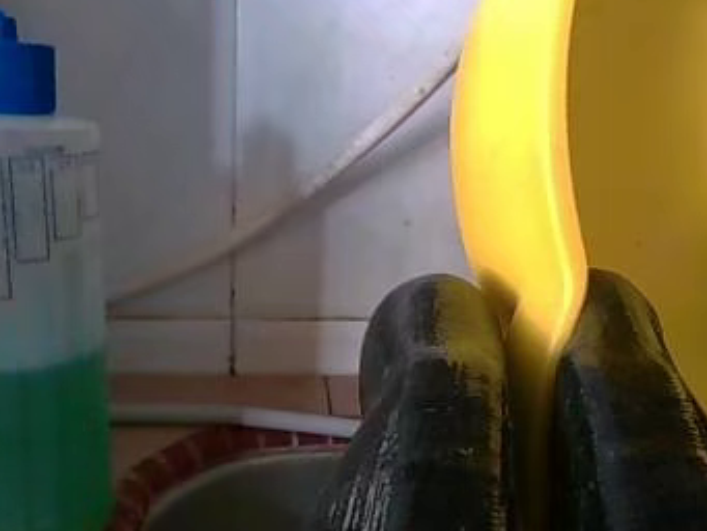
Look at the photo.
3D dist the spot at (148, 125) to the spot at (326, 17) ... 11.7 cm
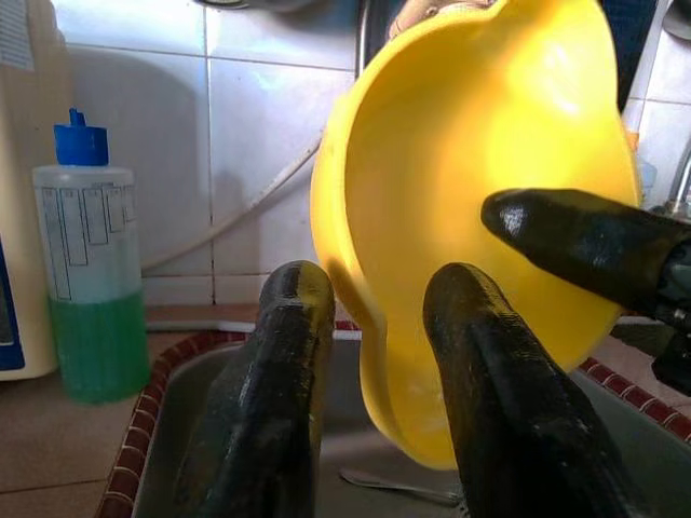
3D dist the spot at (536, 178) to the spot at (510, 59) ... 4.6 cm
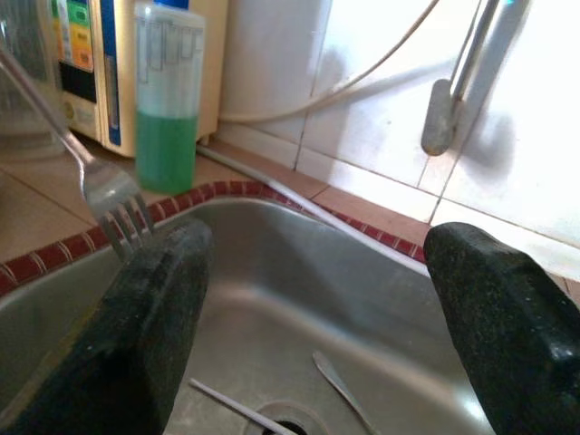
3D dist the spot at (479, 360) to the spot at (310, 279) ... 34.9 cm
